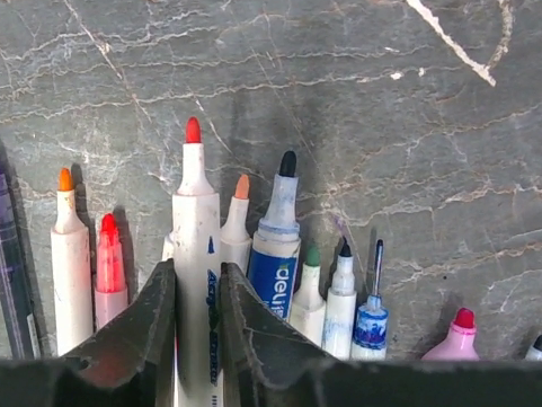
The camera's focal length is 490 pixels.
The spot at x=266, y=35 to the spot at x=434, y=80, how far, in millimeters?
approximately 51 millimeters

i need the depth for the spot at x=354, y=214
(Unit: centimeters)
approximately 16.0 centimeters

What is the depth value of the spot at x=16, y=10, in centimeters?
approximately 14.4 centimeters

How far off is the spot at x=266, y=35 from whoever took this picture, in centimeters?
approximately 14.8 centimeters

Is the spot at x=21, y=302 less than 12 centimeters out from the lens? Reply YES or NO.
NO

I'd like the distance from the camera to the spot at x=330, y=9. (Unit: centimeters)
approximately 14.6 centimeters

